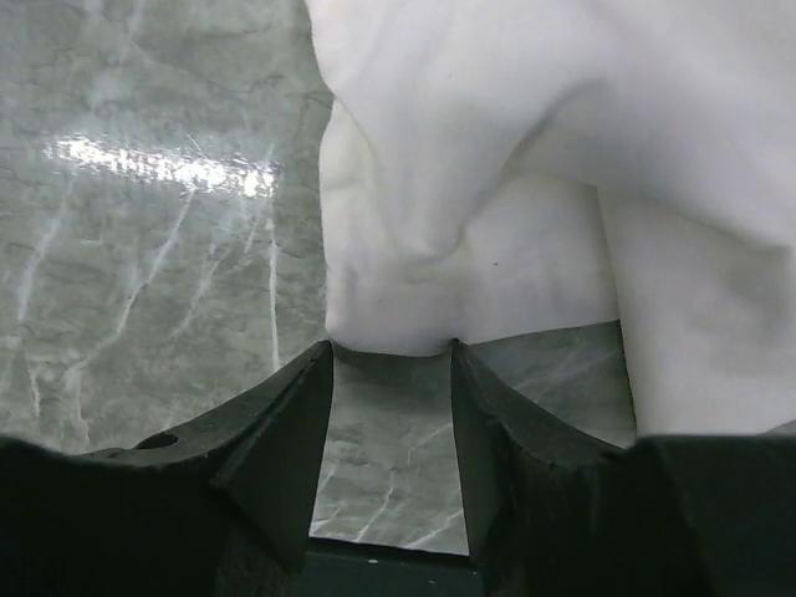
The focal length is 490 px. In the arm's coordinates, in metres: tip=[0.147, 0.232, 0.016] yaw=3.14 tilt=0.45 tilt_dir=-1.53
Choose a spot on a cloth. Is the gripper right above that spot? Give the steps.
Cloth: pixel (542, 164)
Spot straight below the gripper: (390, 352)
Offset right in the image ≈ 0.039 m
Offset up in the image ≈ 0.059 m
Image right, in the arm's axes = (cos(yaw), sin(yaw)) = (cos(3.14), sin(3.14)) = (-1.000, 0.002)
Image up, in the arm's axes = (-sin(yaw), cos(yaw)) = (-0.002, -1.000)
Move = offset right × image right + offset up × image up = 0.039 × (-1.000, 0.002) + 0.059 × (-0.002, -1.000) = (-0.039, -0.059) m
Goal = tip + move = (0.147, 0.232) + (-0.039, -0.059) = (0.108, 0.173) m
Distance to move = √((-0.039)² + (-0.059)²) = 0.071 m
Lined up (within 0.02 m)? 0.071 ≥ 0.02, so no
